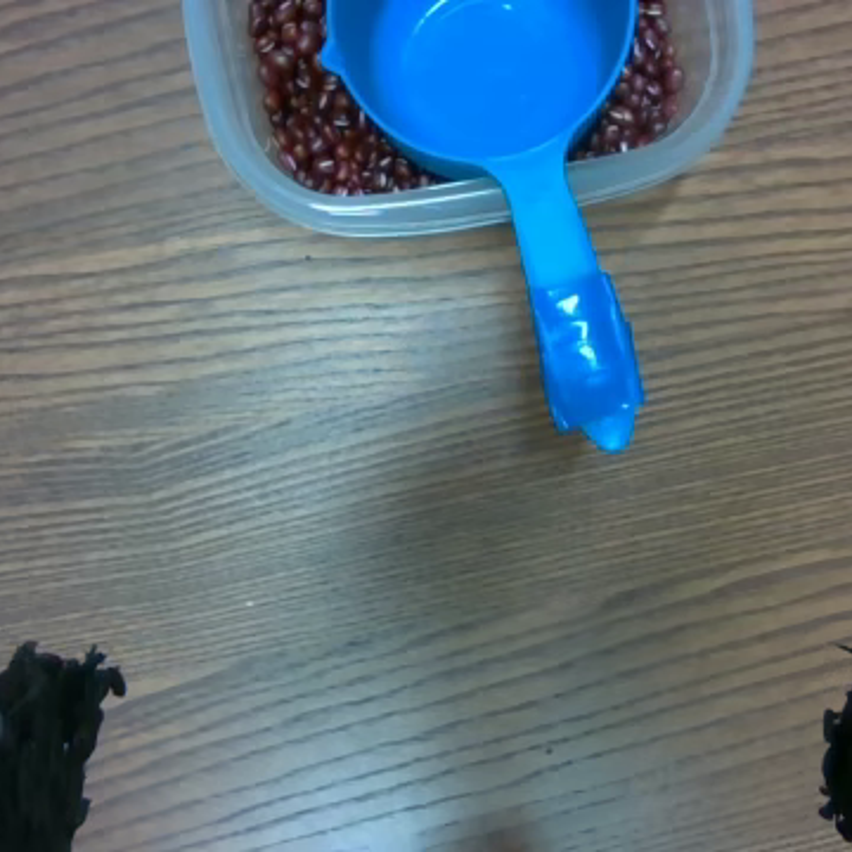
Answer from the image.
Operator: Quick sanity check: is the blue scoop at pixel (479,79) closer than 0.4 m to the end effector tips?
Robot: yep
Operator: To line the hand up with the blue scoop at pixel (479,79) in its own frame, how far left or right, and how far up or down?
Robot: left: 0.001 m; up: 0.069 m
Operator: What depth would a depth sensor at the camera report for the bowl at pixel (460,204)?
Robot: 0.221 m
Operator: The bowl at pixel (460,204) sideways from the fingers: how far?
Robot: left: 0.006 m
